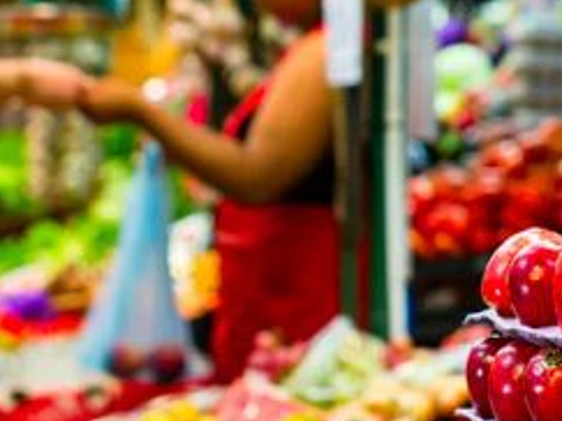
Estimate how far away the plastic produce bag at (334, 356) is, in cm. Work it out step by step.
Endpoints: (301, 401), (370, 333)
Real span ≈ 18.9 cm
Span in pixels = sqrt((370 - 301)^2 + (401 - 333)^2) = 97 px
Focal length ≈ 1970 px
Depth = focal length * real span / span in pixels = 1970 * 18.9 / 97 = 383.8 cm
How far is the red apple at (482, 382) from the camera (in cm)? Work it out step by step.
Endpoints: (497, 336), (482, 416)
Real span ≈ 7.8 cm
Span in pixels = sqrt((497 - 482)^2 + (416 - 336)^2) = 81 px
Depth = focal length * real span / span in pixels = 1970 * 7.8 / 81 = 189.7 cm
